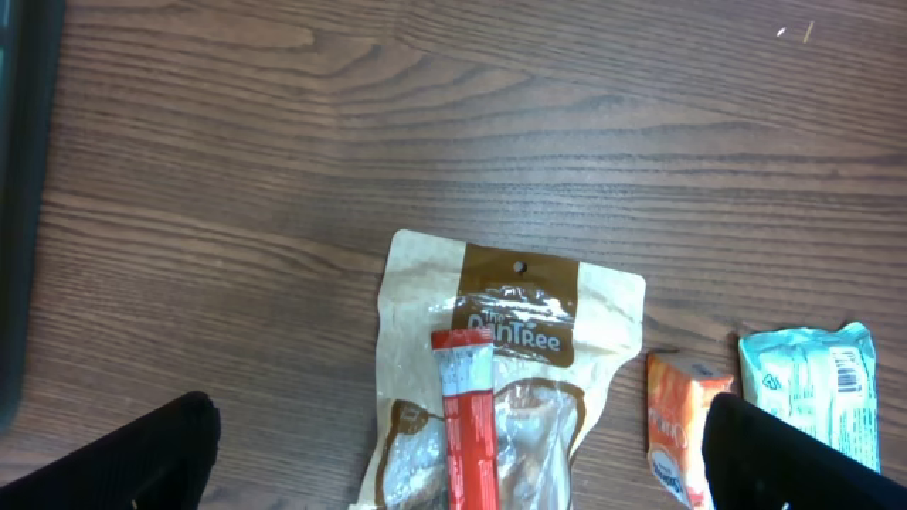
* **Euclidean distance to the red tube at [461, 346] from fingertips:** 0.153 meters
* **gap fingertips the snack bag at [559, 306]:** 0.180 meters
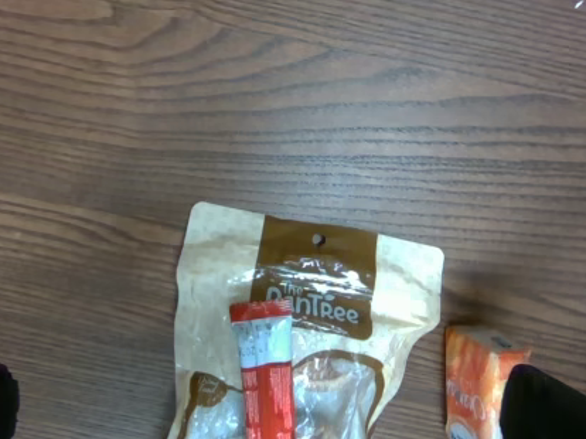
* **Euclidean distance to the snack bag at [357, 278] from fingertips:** 0.180 meters
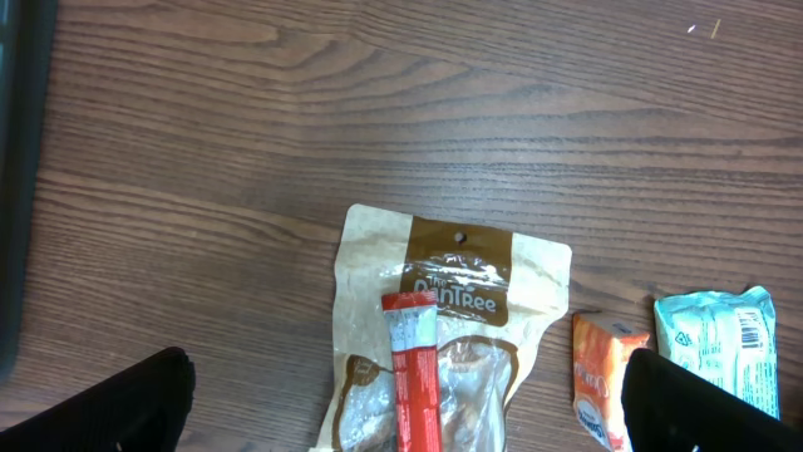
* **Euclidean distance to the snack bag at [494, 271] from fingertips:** 0.180 meters
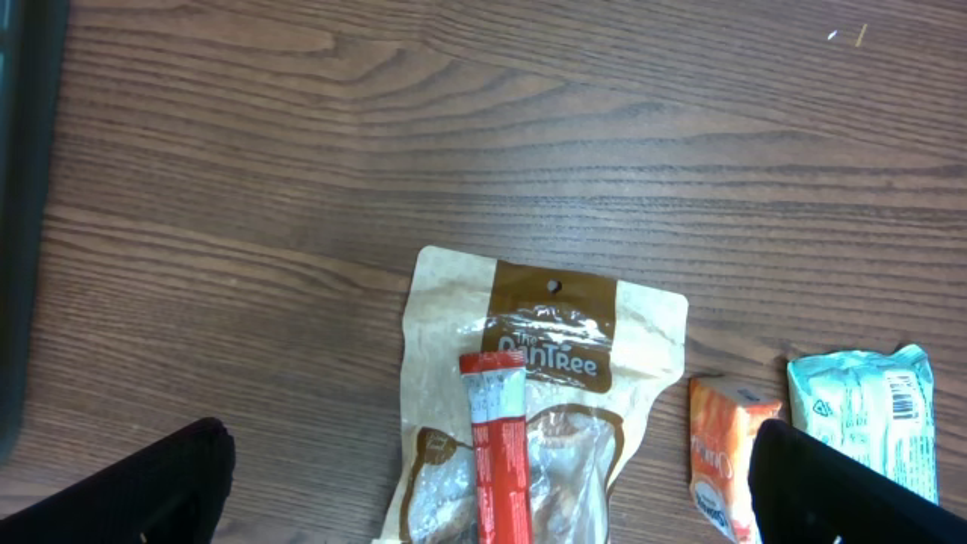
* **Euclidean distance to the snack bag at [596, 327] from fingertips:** 0.180 meters
